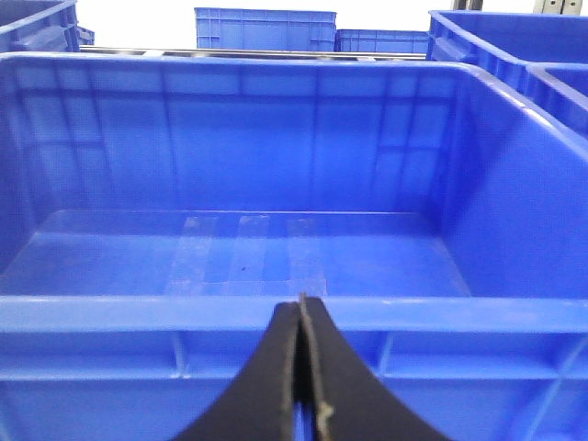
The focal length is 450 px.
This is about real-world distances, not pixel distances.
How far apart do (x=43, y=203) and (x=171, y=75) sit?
0.177 m

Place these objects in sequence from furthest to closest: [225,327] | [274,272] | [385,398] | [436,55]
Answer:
[436,55]
[274,272]
[225,327]
[385,398]

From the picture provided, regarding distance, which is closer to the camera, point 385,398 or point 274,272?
point 385,398

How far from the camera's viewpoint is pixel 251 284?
0.373 m

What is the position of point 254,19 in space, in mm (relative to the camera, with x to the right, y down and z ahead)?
(-105, -456, 1079)

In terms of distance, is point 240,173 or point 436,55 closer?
point 240,173

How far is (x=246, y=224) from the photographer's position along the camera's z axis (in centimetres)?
43.8

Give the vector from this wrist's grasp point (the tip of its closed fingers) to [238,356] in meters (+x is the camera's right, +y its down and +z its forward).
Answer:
(-0.021, 0.019, 0.041)

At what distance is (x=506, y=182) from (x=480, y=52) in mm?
213

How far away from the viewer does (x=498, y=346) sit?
162 millimetres

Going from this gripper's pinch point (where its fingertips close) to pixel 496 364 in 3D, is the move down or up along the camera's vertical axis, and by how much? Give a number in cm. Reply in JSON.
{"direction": "down", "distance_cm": 2.4}

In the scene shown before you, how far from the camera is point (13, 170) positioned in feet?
1.269

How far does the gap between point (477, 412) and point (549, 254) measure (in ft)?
0.434

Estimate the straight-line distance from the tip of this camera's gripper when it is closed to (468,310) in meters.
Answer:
0.062

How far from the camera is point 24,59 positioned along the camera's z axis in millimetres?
377

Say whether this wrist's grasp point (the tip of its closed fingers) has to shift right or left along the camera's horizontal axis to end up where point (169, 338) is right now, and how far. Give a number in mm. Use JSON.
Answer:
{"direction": "left", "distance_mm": 43}

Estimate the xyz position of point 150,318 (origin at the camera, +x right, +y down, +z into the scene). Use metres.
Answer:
(-0.046, 0.033, 0.140)

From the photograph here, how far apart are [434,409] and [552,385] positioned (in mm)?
45

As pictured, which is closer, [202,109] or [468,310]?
[468,310]

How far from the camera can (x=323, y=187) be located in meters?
0.443

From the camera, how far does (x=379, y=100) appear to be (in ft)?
1.306

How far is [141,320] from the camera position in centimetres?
14.0

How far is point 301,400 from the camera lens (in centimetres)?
10.0

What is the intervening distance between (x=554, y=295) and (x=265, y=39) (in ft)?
3.193

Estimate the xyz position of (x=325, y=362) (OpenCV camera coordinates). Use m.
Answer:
(0.005, 0.028, 0.083)

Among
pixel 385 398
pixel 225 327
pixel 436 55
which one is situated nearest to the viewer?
pixel 385 398

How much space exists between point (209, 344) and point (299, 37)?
104.9cm
